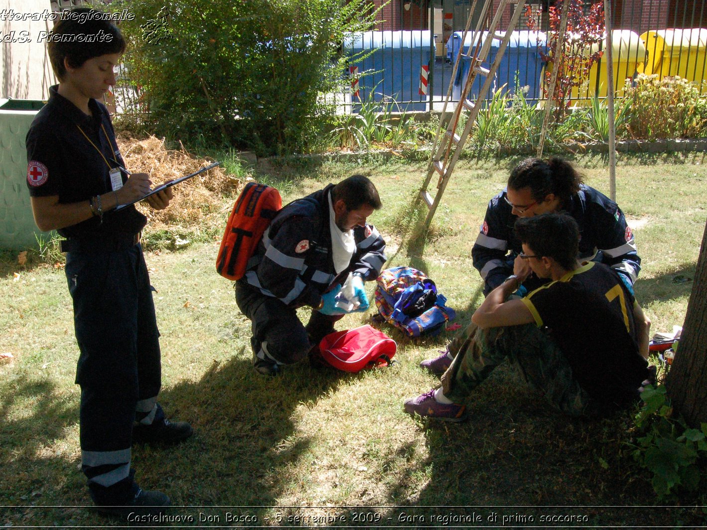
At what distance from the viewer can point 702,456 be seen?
2.50m

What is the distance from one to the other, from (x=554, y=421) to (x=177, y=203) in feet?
14.4

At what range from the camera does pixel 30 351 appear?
3.99 metres

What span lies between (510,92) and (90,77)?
26.8 feet

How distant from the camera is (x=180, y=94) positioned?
304 inches

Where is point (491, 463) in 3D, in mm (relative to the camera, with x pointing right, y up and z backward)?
(648, -934, -2879)

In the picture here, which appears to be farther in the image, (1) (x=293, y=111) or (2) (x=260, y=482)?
(1) (x=293, y=111)

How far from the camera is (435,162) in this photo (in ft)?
20.6

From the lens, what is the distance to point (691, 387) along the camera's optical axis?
2.61m

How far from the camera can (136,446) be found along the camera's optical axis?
3.03m

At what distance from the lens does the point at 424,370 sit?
3.72 metres

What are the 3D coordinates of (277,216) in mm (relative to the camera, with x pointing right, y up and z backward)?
(-421, 267, -3420)

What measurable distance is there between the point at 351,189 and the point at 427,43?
11.9 meters

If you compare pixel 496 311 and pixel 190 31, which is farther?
pixel 190 31

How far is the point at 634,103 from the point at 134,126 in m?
6.91

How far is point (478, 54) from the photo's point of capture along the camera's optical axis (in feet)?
18.1

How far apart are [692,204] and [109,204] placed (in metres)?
6.37

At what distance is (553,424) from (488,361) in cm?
55

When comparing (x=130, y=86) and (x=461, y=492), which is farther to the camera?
(x=130, y=86)

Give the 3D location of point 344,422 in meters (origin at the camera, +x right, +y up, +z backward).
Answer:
(-0.05, -0.83, -3.26)

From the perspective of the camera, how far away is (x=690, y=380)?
2.62 m
